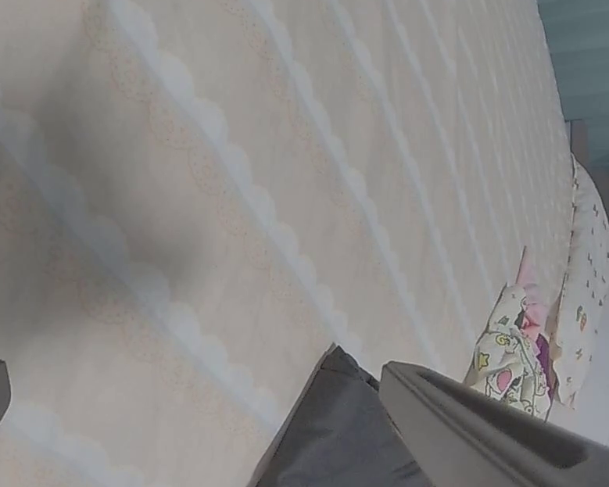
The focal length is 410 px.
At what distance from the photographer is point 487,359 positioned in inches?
21.65

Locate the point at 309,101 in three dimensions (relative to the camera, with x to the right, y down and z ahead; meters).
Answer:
(0.005, -0.086, 0.244)

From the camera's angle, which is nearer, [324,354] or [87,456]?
[87,456]

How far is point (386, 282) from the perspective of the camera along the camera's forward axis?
0.340m

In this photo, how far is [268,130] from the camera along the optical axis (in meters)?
0.219

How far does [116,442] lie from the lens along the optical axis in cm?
16.9

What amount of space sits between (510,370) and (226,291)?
476mm

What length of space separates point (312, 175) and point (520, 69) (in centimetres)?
69.9

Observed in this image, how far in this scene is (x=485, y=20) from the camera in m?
0.551

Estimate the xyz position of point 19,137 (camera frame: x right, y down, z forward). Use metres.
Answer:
(-0.103, -0.037, 0.121)

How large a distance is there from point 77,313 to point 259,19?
179 millimetres

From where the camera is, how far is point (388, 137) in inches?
12.73

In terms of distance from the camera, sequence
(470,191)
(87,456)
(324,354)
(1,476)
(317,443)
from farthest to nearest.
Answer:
1. (470,191)
2. (324,354)
3. (317,443)
4. (87,456)
5. (1,476)

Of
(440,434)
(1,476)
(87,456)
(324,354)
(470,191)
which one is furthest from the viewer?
(470,191)

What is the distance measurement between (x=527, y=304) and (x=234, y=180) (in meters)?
0.673

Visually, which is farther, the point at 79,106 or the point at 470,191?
the point at 470,191

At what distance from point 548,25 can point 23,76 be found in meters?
1.758

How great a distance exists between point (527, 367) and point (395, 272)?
40.0cm

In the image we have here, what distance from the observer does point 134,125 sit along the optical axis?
0.157 m

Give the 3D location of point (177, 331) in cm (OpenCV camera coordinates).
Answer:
(-5.9, 4.3, 18.8)

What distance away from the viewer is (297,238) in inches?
9.78

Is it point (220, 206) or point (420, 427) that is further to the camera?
point (220, 206)

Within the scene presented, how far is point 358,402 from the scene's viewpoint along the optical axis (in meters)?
0.289
